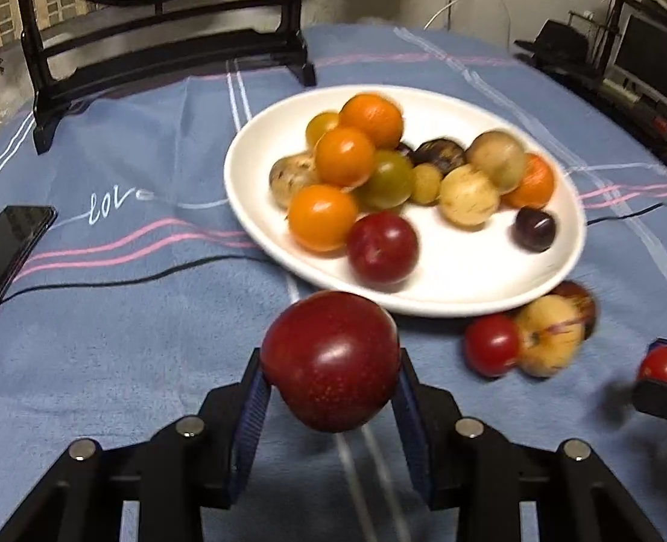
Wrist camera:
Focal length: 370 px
(1) Pixel (x=385, y=461) and pixel (x=264, y=19): how much farther off is the second one (cm)? Reply in plain English.
Solution: Pixel (x=264, y=19) sits 74.3 centimeters further back.
(2) Is the camera more than 9.3 centimeters away from pixel (x=397, y=193)? (yes/no)
Solution: yes
(3) At what distance from the camera does pixel (x=417, y=411) appear (cm)? Reply in plain English.
Solution: About 8.5 centimeters.
